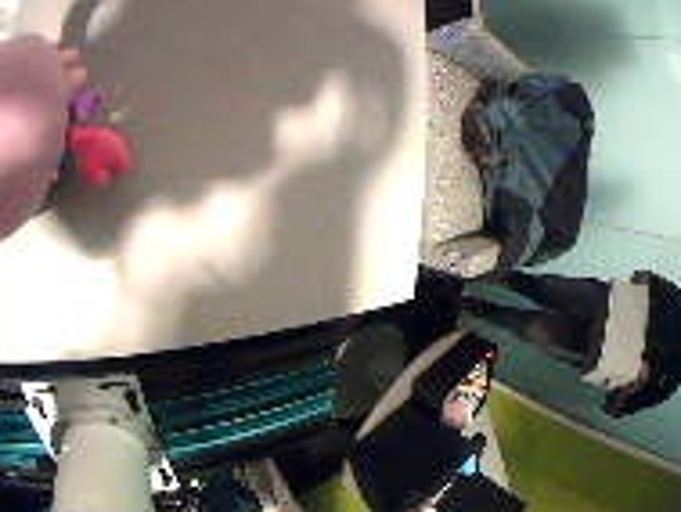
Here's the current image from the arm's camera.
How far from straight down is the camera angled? 37 deg
